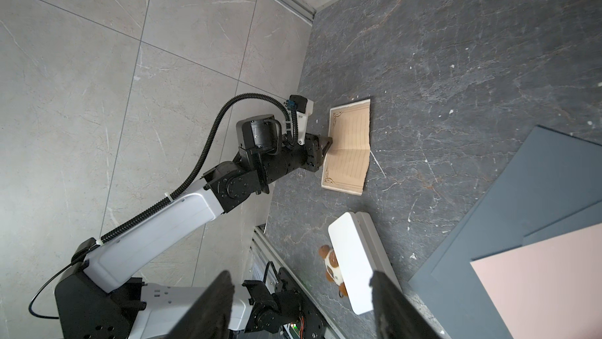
- How far must I push the gripper forward so the fingertips line up with the paper located at (346,165) in centimeters?
- 36.9 cm
- Relative to the TCP, is the paper located at (346,165) off to the right? (yes/no)
- Yes
